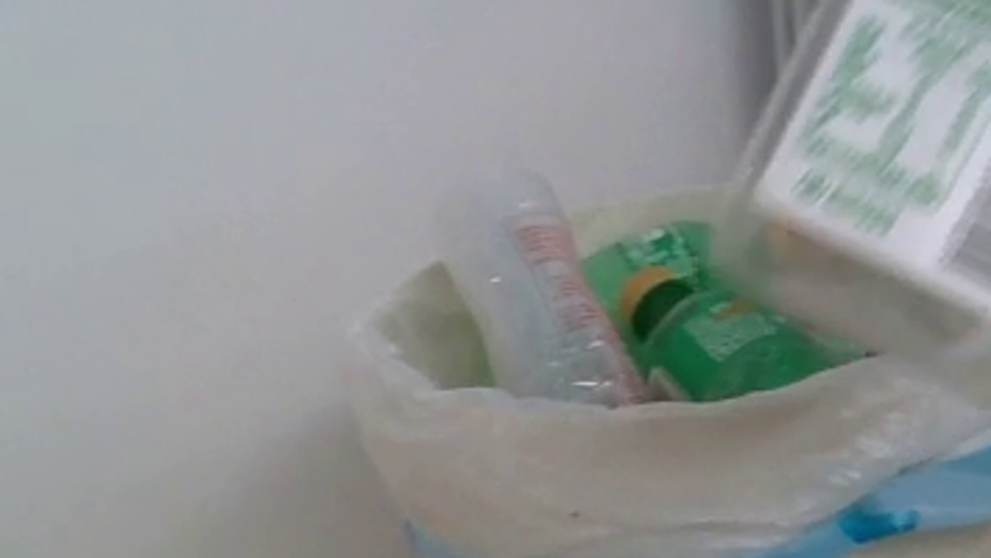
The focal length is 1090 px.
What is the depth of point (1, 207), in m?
0.578
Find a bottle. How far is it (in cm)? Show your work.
Pixel: (506, 232)
Endpoints: (480, 327), (584, 280)
Span in the image = √((584 - 480)² + (327 - 280)²) = 114 px
Real span ≈ 4.5 cm
Depth = focal length · real span / span in the image = 1090 · 4.5 / 114 = 43.0 cm
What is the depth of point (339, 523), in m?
0.761
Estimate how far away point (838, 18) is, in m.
0.193
